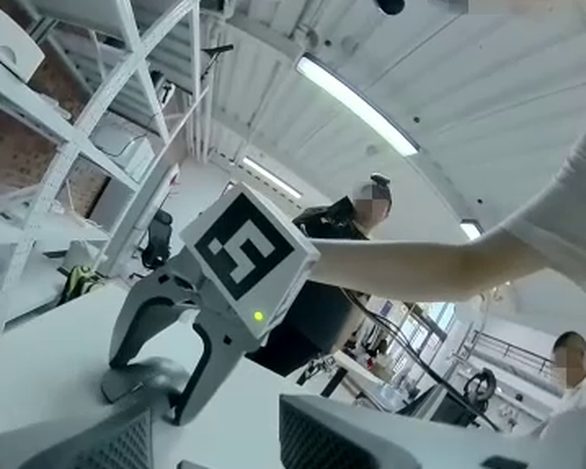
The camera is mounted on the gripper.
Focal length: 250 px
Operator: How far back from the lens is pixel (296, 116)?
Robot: Roughly 10.5 ft.
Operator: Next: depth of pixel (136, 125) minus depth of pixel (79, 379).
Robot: Around 4.6 ft deeper.
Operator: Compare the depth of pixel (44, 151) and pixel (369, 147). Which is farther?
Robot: It's pixel (369, 147).
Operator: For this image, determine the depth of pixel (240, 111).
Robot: 12.0 ft, roughly.
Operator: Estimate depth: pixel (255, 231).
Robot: Looks like 0.4 ft.
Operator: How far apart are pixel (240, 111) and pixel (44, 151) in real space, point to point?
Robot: 9.8 ft or so.
